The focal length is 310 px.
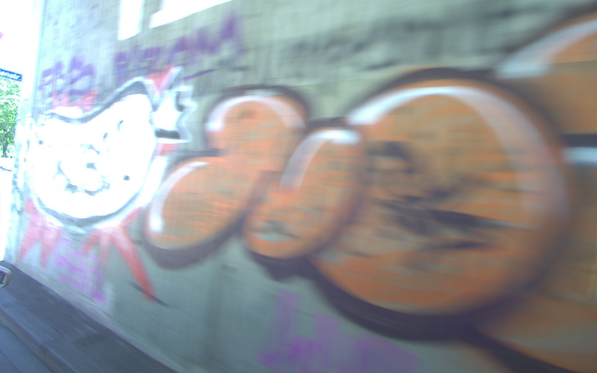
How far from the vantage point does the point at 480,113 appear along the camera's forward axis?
1203 millimetres

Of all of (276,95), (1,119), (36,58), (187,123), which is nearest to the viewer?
(276,95)

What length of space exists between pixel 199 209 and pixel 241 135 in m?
0.61

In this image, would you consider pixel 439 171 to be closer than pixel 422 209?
Yes

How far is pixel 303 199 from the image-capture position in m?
1.64

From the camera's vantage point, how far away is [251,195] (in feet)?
6.45

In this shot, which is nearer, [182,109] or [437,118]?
[437,118]

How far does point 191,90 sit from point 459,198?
198 centimetres

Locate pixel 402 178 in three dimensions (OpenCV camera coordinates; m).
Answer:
(0.47, -0.07, 1.41)

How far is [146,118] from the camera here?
2.60m

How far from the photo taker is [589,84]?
3.41 feet

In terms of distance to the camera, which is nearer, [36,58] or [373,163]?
[373,163]

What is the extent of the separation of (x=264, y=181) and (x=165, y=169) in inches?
38.3

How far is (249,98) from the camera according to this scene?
2.04 m

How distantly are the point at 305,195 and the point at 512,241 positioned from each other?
94 cm

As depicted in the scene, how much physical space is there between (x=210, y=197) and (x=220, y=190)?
0.35ft

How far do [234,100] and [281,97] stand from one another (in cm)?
40

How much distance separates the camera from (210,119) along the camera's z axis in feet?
7.30

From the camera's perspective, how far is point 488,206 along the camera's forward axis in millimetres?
1242

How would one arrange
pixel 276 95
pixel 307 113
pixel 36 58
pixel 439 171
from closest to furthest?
pixel 439 171 < pixel 307 113 < pixel 276 95 < pixel 36 58

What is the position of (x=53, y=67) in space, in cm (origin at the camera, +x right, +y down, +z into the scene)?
(-296, -147, 369)

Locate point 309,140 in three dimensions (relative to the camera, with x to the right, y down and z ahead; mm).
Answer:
(48, -273, 1602)

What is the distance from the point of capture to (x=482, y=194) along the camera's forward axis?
1.23 meters
